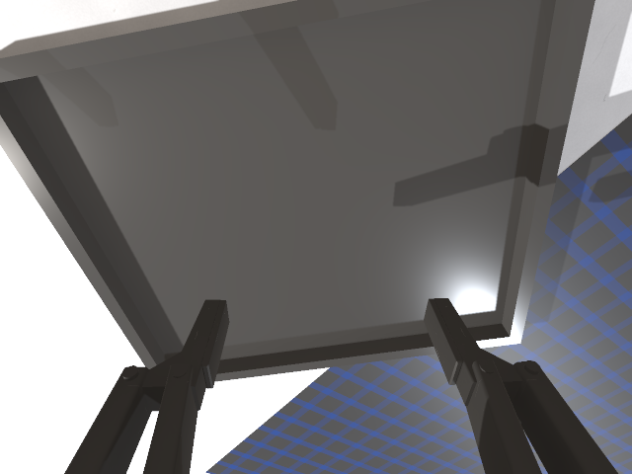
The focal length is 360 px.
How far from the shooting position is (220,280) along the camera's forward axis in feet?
0.692

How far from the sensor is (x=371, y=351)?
235mm

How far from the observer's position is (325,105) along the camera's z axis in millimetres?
159

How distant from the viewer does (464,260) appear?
0.207m

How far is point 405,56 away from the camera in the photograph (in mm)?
149

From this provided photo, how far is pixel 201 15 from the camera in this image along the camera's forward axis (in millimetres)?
142

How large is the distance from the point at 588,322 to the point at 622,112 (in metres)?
0.144

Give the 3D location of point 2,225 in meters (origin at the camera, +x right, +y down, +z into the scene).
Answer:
(-0.167, -0.006, 0.191)

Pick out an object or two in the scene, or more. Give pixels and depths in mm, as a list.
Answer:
- tray (305, 171): 175 mm

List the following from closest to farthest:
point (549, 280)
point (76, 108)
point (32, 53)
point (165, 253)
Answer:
point (32, 53)
point (76, 108)
point (165, 253)
point (549, 280)

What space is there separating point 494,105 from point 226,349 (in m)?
0.212

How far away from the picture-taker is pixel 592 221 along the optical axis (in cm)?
19.9

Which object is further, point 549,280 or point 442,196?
point 549,280

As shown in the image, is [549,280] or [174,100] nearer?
[174,100]

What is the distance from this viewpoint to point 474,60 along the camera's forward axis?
0.150m

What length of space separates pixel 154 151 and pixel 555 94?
0.177 m

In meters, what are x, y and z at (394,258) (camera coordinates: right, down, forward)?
(0.045, 0.012, 0.205)

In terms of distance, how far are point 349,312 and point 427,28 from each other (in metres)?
0.158
